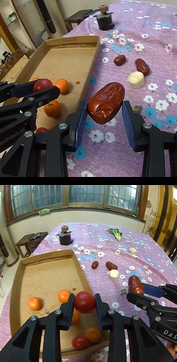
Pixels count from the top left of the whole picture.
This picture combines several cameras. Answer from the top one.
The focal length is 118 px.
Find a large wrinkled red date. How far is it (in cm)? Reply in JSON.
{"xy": [106, 102], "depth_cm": 10.7}
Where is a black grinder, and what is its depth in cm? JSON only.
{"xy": [105, 21], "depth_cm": 39.0}
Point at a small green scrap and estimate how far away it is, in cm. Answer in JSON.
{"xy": [137, 109], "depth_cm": 19.9}
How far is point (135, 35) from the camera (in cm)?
34.0
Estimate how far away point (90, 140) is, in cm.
17.7
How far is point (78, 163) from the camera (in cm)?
15.0
